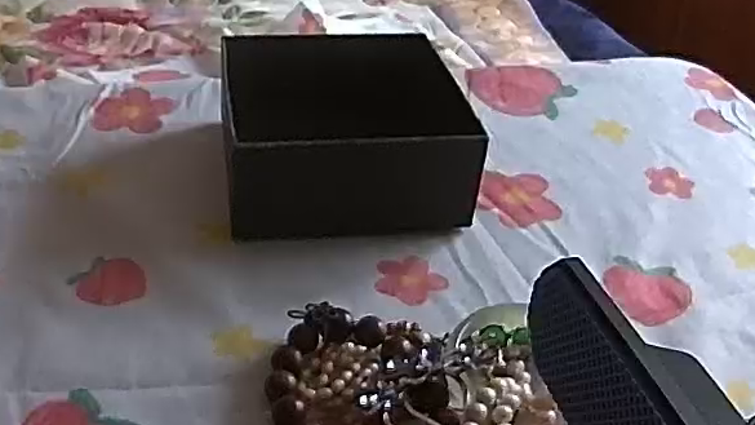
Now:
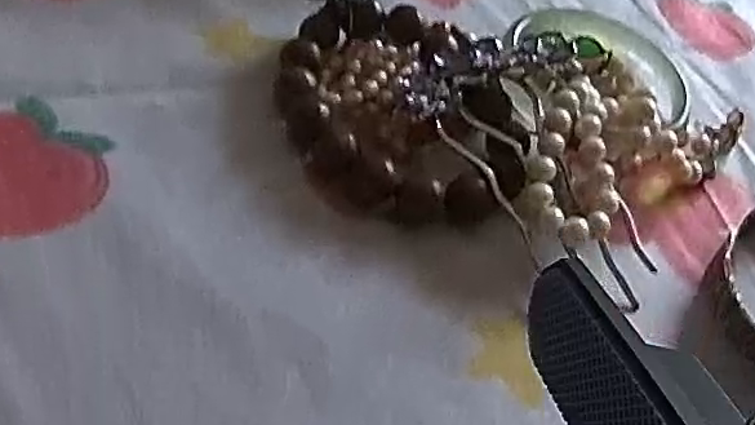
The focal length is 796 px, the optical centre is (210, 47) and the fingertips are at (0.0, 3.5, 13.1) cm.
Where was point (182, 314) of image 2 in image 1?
out of view
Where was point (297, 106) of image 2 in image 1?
[280, 401]
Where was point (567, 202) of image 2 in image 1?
out of view
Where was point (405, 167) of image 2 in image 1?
out of view
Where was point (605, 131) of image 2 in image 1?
[518, 415]
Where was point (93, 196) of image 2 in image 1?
out of view
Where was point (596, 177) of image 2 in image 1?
out of view
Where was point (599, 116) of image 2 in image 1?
[512, 406]
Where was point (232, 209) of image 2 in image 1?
out of view
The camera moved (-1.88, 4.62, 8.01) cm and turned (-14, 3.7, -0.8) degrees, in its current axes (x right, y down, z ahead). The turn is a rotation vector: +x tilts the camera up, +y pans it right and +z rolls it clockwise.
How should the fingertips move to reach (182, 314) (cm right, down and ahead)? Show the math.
Match in image 1: out of view, so can't triangulate
Depth by eye ≈ 18.5 cm
Right of the camera ≈ -0.7 cm
Down from the camera ≈ 6.4 cm
From the fingertips = (right, down, depth) − fingertips = (-0.7, 6.4, 18.5) − (0.0, 3.5, 13.1) = (-0.7, 2.9, 5.4) cm
If I closed now, would that point be between the fingertips? no
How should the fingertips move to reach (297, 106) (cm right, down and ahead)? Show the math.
Match in image 1: (280, 401)
Lens distortion: too large to triangulate
Depth by eye ≈ 22.9 cm
Right of the camera = (x − centre x) × depth ÷ focal length = (297 − 210) × 22.9 ÷ 796 = 2.5 cm
Down from the camera = (y − centre y) × depth ÷ focal length = (106 − 47) × 22.9 ÷ 796 = 1.7 cm
From the fingertips = (right, down, depth) − fingertips = (2.5, 1.7, 22.9) − (0.0, 3.5, 13.1) = (2.5, -1.8, 9.8) cm
If I closed now, would that point be between the fingertips? no
